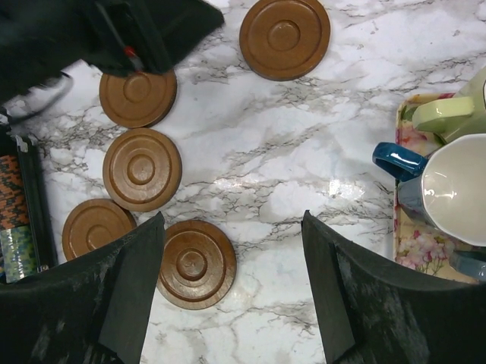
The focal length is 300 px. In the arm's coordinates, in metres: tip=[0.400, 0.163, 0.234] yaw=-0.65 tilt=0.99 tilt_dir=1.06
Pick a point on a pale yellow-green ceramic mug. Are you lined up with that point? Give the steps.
Pale yellow-green ceramic mug: pixel (452, 117)
Spot straight below the gripper: (276, 217)
Offset right in the image ≈ 0.154 m
Offset up in the image ≈ 0.080 m
Image right, in the arm's axes = (cos(yaw), sin(yaw)) = (cos(-0.65), sin(-0.65)) = (0.796, -0.605)
Image up, in the arm's axes = (-sin(yaw), cos(yaw)) = (0.605, 0.796)
Move = offset right · image right + offset up · image up = 0.154 · (0.796, -0.605) + 0.080 · (0.605, 0.796) = (0.171, -0.029) m
New position = tip + move = (0.400, 0.163) + (0.171, -0.029) = (0.571, 0.134) m
Length of the move = √(0.171² + (-0.029)²) = 0.173 m
Lined up (within 0.02 m)? 0.173 ≥ 0.02, so no
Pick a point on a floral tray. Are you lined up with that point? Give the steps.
Floral tray: pixel (422, 249)
Spot straight below the gripper: (276, 217)
Offset right in the image ≈ 0.160 m
Offset up in the image ≈ -0.038 m
Image right, in the arm's axes = (cos(yaw), sin(yaw)) = (cos(-0.65), sin(-0.65)) = (0.796, -0.605)
Image up, in the arm's axes = (-sin(yaw), cos(yaw)) = (0.605, 0.796)
Move = offset right · image right + offset up · image up = 0.160 · (0.796, -0.605) + (-0.038) · (0.605, 0.796) = (0.104, -0.127) m
New position = tip + move = (0.400, 0.163) + (0.104, -0.127) = (0.504, 0.036) m
Length of the move = √(0.104² + (-0.127)²) = 0.164 m
Lined up (within 0.02 m)? 0.164 ≥ 0.02, so no
